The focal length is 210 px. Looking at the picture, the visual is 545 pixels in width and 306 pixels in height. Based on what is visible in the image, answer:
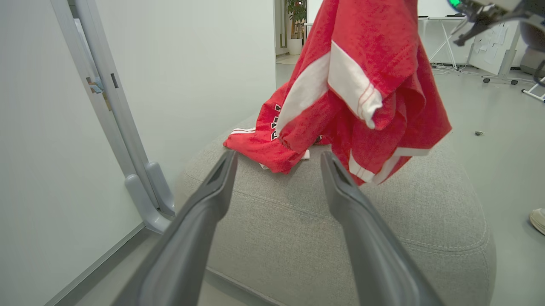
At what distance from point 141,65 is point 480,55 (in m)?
3.34

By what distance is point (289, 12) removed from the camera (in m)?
4.02

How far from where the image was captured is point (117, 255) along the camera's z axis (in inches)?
23.35

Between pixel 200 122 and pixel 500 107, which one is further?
pixel 500 107

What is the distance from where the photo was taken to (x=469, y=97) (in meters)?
1.86

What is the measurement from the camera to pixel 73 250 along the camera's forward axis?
18.01 inches

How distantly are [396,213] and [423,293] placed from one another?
0.27 m

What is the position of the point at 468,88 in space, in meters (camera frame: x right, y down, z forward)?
(2.069, -0.622, 2.114)

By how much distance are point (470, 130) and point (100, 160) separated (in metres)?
1.96

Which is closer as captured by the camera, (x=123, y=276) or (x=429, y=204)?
(x=429, y=204)

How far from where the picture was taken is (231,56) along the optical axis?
889 mm

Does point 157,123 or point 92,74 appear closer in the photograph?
point 92,74

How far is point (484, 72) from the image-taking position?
2.26m

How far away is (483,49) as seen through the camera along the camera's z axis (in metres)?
2.20

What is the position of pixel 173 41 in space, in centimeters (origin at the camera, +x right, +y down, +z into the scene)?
(-30.1, -32.3, 62.3)

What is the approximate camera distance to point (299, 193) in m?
0.32

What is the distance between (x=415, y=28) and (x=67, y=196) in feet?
2.15

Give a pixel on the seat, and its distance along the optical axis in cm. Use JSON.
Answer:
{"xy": [306, 221], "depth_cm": 29.6}
